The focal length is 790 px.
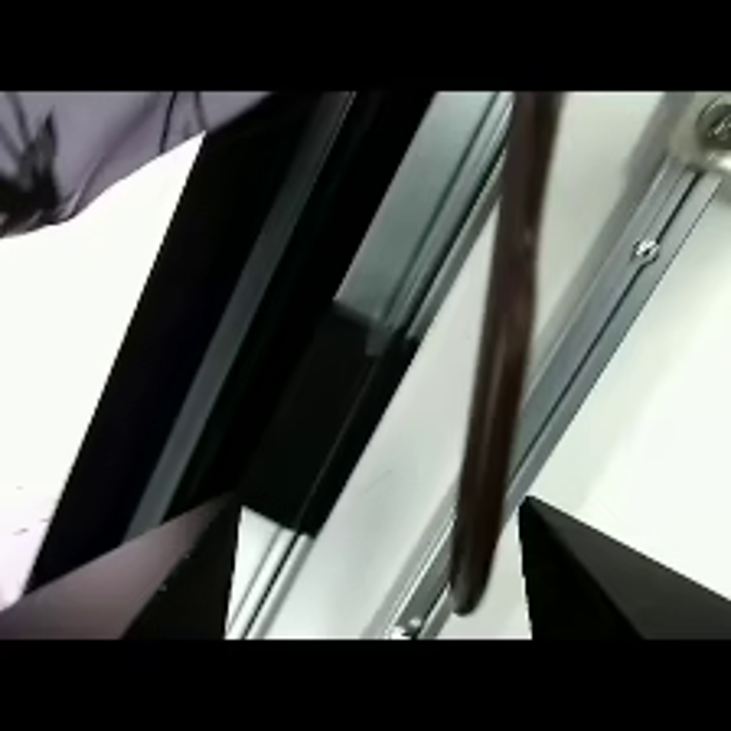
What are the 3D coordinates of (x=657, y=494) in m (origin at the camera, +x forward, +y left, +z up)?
(0.309, -0.124, -0.045)

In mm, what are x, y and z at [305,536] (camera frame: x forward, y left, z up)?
(346, 17, -69)

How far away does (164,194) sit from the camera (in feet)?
1.05

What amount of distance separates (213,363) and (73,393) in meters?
0.07

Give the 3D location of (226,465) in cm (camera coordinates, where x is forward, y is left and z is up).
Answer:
(36.0, 5.3, -3.9)

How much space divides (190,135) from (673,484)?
0.23 m

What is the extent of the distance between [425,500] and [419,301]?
0.08 metres

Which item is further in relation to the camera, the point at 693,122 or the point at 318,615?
the point at 318,615

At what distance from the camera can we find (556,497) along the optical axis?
316 millimetres

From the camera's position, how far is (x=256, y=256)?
0.32m

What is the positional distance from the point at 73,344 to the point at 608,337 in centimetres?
22.7

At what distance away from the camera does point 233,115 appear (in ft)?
0.99

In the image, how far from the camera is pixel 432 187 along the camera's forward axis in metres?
0.30

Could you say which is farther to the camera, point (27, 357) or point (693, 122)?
point (27, 357)

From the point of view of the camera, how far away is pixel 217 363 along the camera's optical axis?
1.134 ft

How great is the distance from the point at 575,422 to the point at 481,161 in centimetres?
10.7

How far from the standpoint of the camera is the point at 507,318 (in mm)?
299

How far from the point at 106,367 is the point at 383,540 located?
145 mm

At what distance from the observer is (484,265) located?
29.8cm

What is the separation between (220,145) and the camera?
0.31m
